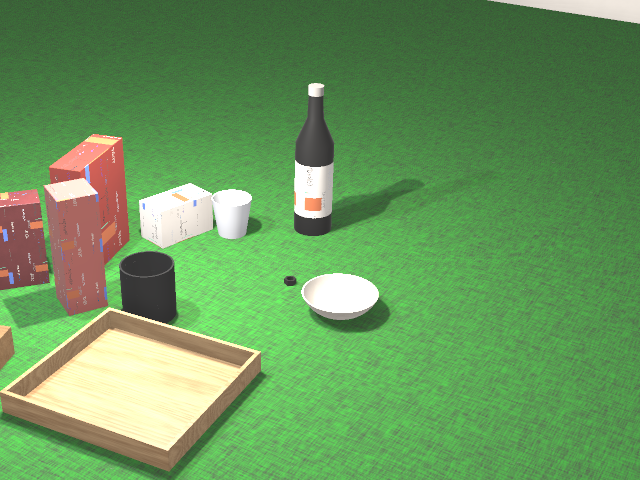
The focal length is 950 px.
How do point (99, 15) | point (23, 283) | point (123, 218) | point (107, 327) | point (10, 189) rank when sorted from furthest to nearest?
point (99, 15) → point (10, 189) → point (123, 218) → point (23, 283) → point (107, 327)

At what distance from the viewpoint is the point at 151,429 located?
4.427 feet

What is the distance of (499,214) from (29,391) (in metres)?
1.05

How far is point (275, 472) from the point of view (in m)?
1.28

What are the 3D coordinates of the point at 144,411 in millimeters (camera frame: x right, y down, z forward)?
(-256, 250, 1385)

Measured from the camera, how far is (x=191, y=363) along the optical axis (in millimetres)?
1495

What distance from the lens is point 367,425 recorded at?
54.14 inches

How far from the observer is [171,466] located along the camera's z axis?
128.0 centimetres

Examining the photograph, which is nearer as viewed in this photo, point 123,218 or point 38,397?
point 38,397

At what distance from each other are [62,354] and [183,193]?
503mm

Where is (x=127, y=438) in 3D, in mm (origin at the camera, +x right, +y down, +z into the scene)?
(-261, 269, 1285)

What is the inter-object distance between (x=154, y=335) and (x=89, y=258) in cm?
17.5

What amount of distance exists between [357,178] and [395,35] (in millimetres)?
1236

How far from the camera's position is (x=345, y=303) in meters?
1.67

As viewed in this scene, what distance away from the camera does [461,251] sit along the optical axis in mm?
1861

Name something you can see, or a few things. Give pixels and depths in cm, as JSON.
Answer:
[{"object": "mug", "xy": [148, 290], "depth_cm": 155.8}, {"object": "cup", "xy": [231, 212], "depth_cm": 184.4}]

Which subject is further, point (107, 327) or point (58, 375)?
point (107, 327)

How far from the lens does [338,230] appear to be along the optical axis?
192.8 cm
